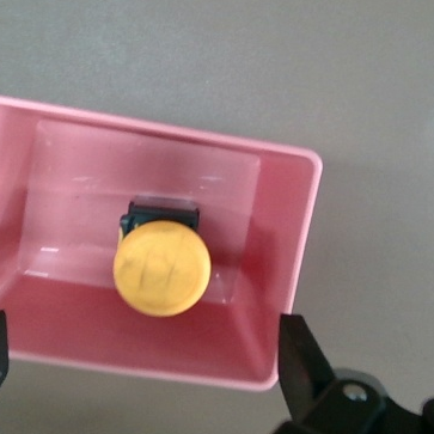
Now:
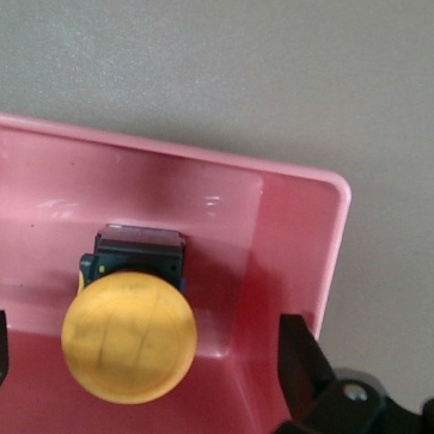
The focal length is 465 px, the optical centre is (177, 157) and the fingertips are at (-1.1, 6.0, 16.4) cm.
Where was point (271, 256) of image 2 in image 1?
[266, 220]
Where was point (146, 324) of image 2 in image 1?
[174, 257]
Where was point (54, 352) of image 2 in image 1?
[95, 296]
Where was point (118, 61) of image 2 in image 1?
[145, 66]
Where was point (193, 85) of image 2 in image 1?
[204, 84]
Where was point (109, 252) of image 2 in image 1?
[141, 214]
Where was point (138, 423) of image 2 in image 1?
[163, 345]
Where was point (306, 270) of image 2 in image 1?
[291, 229]
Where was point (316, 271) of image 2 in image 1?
[297, 229]
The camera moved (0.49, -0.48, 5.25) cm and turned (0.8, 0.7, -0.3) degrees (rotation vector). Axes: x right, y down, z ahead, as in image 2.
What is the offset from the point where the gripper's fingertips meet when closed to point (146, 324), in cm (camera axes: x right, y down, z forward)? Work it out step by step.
Same point in image 1: (174, 257)
Lens distortion: small
Corrected for the turn = (174, 257) rotated by (-0.8, -0.7, 0.3) degrees = (168, 264)
Disparity in y = 264 - 324 = -60 px
Pixels from centre = 264 - 157 = 107 px
Depth = (focal length * move down - pixels from centre * move ahead) / disparity = (465 * (-0.48) - 107 * 5.25) / (-60) = (-223.2 - 561.75) / (-60) = -784.95 / (-60) = 13.1 cm
Right of the camera = (x - centre x) * depth / focal length = (146 - 177) * 13.1 / 465 = -0.9 cm
Down from the camera = (y - centre y) * depth / focal length = (324 - 157) * 13.1 / 465 = 4.7 cm
From the fingertips = (right, down, depth) - fingertips = (-0.9, 4.7, 13.1) - (-1.1, 6.0, 16.4) = (0.2, -1.3, -3.3) cm
If I closed now, would that point be between the fingertips? maybe
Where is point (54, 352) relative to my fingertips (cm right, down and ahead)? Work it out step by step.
Same point in image 1: (95, 296)
Lens distortion: small
Corrected for the turn = (95, 296) rotated by (-0.8, -0.7, 0.3) degrees = (88, 303)
Disparity in y = 303 - 352 = -49 px
Pixels from centre = 303 - 157 = 146 px
Depth = (focal length * move down - pixels from centre * move ahead) / disparity = (465 * (-0.48) - 146 * 5.25) / (-49) = (-223.2 - 766.5) / (-49) = -989.7 / (-49) = 20.2 cm
Right of the camera = (x - centre x) * depth / focal length = (54 - 177) * 20.2 / 465 = -5.3 cm
Down from the camera = (y - centre y) * depth / focal length = (352 - 157) * 20.2 / 465 = 8.5 cm
From the fingertips = (right, down, depth) - fingertips = (-5.3, 8.5, 20.2) - (-1.1, 6.0, 16.4) = (-4.2, 2.5, 3.8) cm
If I closed now, would that point be between the fingertips? no
